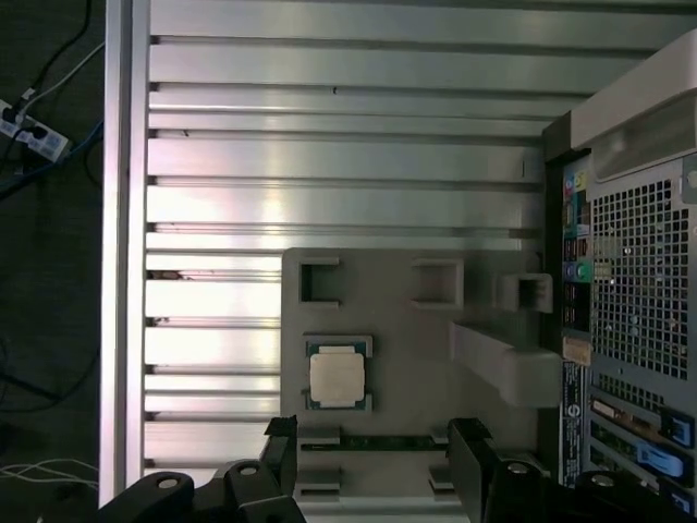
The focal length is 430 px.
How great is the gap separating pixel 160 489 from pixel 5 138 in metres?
1.385

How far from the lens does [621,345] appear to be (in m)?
0.279

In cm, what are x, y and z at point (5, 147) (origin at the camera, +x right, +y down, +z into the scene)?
(-89.3, -31.1, 111.1)

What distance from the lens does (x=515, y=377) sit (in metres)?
0.223

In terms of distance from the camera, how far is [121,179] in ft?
1.184

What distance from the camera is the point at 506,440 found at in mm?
361

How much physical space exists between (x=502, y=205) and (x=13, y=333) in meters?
1.316

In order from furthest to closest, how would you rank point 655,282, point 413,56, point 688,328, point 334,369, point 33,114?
point 33,114 > point 413,56 > point 334,369 > point 655,282 > point 688,328

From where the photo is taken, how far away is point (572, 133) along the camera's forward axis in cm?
31.2

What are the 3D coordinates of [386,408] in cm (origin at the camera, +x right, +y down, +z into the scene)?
(3.1, 11.7, 35.8)

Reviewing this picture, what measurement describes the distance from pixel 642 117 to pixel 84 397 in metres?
1.338

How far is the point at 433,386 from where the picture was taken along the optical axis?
359mm

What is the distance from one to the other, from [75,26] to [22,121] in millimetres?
295

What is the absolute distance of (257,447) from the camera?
0.361m

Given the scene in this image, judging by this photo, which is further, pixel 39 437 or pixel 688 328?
pixel 39 437

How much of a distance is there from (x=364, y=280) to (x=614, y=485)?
0.877 ft

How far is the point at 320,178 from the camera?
0.363 meters

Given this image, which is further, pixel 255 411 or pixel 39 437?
pixel 39 437

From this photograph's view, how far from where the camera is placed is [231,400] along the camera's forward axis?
36.2 cm

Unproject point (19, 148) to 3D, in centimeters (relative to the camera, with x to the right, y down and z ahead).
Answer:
(-85.9, -30.8, 111.0)

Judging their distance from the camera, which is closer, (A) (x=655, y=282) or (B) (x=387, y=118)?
(A) (x=655, y=282)

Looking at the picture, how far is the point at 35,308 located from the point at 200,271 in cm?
106.8

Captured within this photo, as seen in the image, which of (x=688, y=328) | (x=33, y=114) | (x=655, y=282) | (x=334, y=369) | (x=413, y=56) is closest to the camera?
(x=688, y=328)
